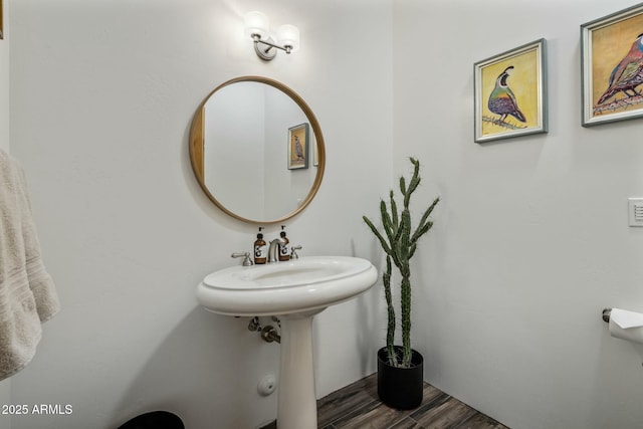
Q: Which sits closer to the camera, the white sink basin at (x=285, y=286) or the potted cactus at (x=399, y=256), in this frame?
A: white sink basin
Q: Which sits closer to the camera, the oval mirror at (x=257, y=150) or the spot at pixel (x=117, y=262), in this frame?
A: spot at pixel (x=117, y=262)
Q: Which sits closer to the camera, the spot at pixel (x=2, y=96) or the framed bird artwork at (x=511, y=93), in this frame?
A: spot at pixel (x=2, y=96)
